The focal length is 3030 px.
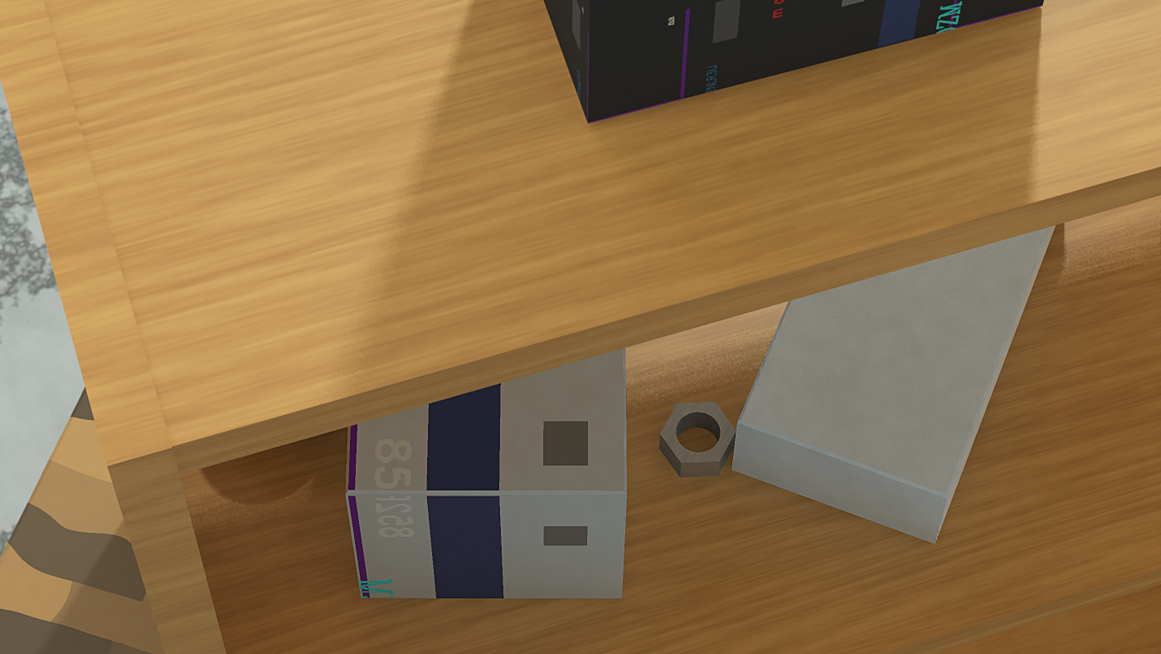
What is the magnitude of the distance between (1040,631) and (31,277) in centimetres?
107.3

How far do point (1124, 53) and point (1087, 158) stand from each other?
2.8cm

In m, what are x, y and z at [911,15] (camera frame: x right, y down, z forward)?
(0.071, -0.066, 0.646)

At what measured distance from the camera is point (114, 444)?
610 mm

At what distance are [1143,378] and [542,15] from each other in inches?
12.13

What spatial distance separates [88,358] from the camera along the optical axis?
61.9cm

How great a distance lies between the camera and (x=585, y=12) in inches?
24.11

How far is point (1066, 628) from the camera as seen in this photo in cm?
113.0

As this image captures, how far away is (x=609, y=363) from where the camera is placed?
81.8 centimetres

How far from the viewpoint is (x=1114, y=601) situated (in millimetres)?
1135

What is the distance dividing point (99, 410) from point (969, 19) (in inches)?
8.03

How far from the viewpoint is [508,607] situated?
86.3cm

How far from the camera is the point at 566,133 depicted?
2.116 feet

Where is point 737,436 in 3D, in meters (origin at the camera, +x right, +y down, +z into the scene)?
(0.045, 0.031, 0.863)

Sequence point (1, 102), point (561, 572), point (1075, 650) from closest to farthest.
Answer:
point (561, 572) < point (1075, 650) < point (1, 102)

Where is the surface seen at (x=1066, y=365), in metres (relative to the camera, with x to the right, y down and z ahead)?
(0.144, 0.011, 0.900)

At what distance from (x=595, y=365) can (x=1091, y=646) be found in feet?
1.23

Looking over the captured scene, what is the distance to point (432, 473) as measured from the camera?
803 mm

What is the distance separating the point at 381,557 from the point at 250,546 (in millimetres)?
52

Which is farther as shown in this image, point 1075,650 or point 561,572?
point 1075,650

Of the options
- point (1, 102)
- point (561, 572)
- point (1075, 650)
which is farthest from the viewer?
point (1, 102)

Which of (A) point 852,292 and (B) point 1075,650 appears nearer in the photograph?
(A) point 852,292
